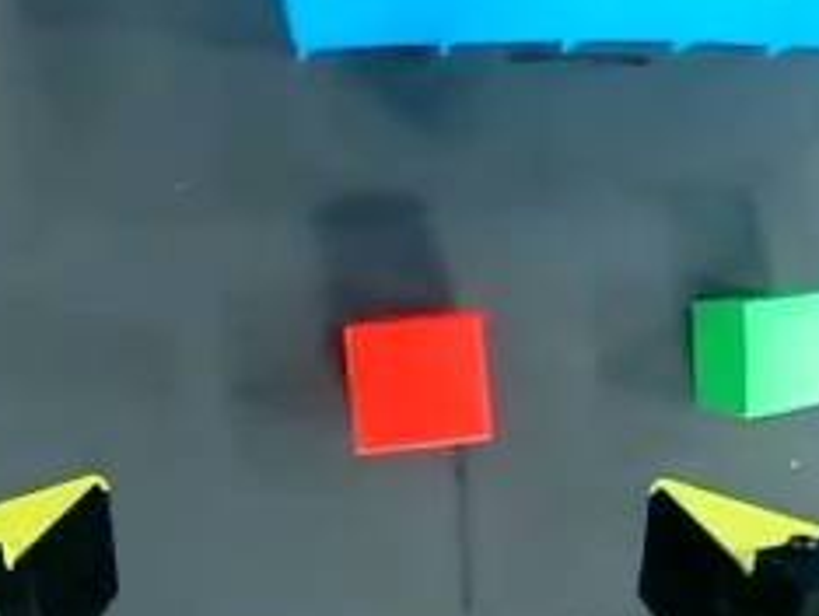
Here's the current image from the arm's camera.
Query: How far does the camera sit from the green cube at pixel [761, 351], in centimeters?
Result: The green cube at pixel [761, 351] sits about 16.0 cm away.
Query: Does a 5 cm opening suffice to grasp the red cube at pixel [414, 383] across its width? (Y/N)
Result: Y
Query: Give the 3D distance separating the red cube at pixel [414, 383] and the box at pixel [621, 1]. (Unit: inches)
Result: I'd say 3.9 in.
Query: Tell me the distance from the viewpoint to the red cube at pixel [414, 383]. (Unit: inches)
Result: It's roughly 6.2 in from the lens.
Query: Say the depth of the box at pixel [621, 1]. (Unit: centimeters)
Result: It's about 15.8 cm away.
